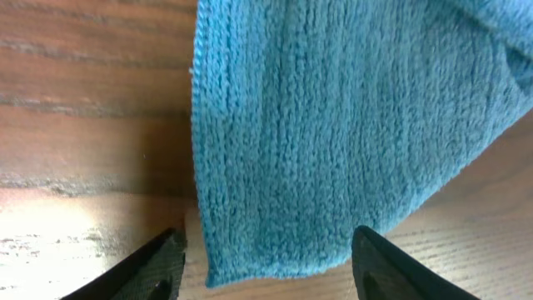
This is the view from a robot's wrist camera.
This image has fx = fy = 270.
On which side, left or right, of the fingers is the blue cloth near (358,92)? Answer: Right.
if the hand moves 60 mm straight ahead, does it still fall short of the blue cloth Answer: No.
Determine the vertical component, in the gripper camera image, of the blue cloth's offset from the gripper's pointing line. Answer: Up 47 mm.
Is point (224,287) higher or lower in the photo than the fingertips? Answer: Lower.
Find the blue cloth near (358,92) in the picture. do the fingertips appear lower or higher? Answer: Lower.
